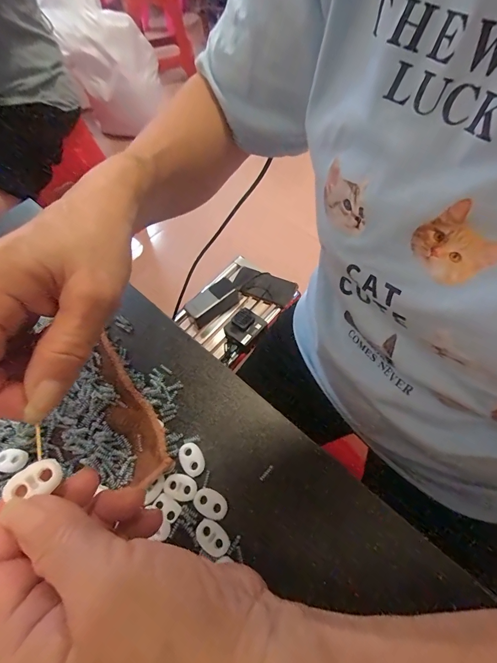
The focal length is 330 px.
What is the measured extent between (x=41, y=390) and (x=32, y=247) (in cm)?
6.4

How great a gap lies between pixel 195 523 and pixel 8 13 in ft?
4.30

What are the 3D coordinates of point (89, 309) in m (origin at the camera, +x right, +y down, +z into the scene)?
(-0.074, -0.010, 0.153)

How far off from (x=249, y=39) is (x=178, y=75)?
2.67 m

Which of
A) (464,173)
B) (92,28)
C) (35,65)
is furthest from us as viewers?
(92,28)

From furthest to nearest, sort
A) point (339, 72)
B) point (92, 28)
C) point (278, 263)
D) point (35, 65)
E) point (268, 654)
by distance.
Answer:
point (92, 28), point (35, 65), point (278, 263), point (339, 72), point (268, 654)

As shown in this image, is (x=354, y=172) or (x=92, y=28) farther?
(x=92, y=28)

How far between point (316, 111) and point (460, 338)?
6.97 inches

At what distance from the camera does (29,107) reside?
2.938ft

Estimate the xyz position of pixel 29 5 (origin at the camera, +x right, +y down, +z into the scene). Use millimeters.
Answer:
(-629, -937, 932)

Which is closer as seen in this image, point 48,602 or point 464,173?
point 48,602

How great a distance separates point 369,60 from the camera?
0.18 m

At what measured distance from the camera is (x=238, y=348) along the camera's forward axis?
2.449 ft

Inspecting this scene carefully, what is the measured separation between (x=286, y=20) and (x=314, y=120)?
6.4 cm

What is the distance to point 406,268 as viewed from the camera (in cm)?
20.8

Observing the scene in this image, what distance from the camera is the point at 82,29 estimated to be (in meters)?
1.48

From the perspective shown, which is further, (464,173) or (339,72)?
(339,72)

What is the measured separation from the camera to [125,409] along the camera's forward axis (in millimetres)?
248

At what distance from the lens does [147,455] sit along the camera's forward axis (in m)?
0.23

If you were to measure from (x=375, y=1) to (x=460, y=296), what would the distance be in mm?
159

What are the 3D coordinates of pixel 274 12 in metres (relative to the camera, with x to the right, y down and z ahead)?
(0.017, -0.213, 0.218)

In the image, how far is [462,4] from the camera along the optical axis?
5.65 inches

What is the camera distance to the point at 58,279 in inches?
5.77
